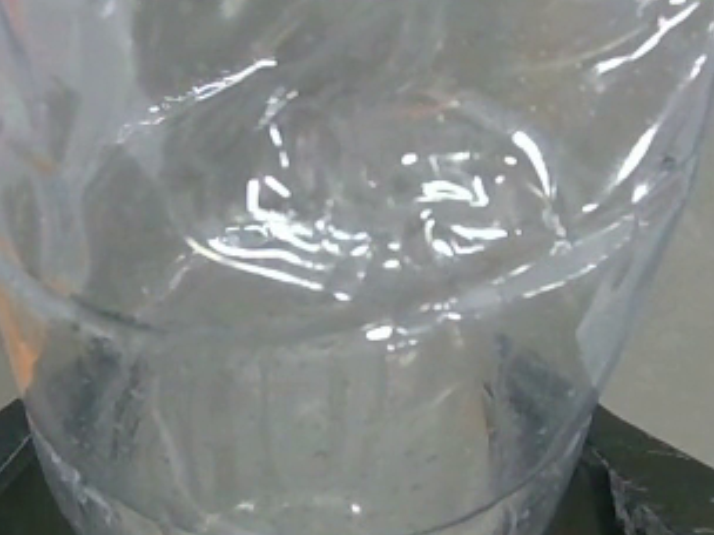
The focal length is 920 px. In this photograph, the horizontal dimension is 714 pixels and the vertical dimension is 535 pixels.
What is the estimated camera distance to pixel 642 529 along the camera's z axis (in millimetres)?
87

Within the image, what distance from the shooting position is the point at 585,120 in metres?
0.27

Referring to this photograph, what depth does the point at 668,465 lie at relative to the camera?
9.8cm

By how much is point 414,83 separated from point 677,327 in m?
0.12

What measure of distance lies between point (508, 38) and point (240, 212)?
0.318 ft

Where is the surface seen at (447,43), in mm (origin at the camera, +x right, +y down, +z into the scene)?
(25, -62, 253)

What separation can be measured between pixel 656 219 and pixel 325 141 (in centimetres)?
11.2

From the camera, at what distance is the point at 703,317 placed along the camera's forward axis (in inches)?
11.52

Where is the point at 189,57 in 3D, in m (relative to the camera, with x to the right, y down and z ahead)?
(-0.043, -0.053, 0.229)

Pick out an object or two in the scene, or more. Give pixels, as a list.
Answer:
- clear bottle [315,106]

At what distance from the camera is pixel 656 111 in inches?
10.90

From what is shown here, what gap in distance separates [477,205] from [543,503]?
0.463ft

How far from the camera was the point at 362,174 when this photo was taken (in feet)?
0.74

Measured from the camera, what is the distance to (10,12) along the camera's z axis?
0.23m

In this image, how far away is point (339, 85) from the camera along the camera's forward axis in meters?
0.24
